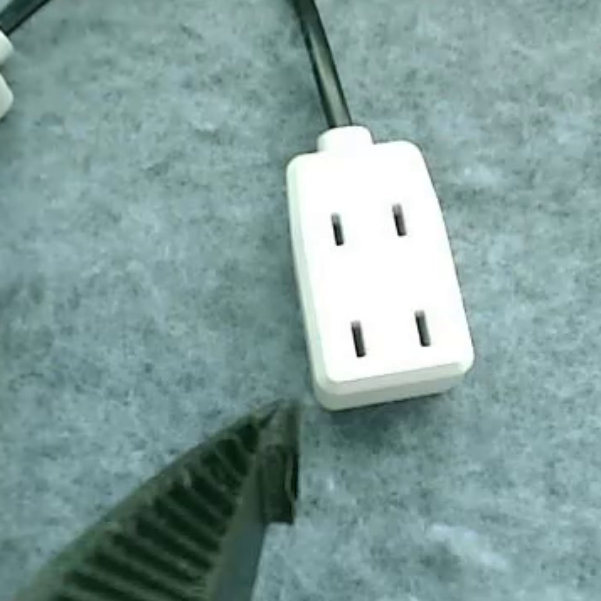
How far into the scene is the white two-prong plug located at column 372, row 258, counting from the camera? Roughly 14.3 cm from the viewpoint.
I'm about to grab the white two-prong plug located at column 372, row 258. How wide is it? 2.9 cm
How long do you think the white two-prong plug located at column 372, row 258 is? It comes to about 5.7 cm.
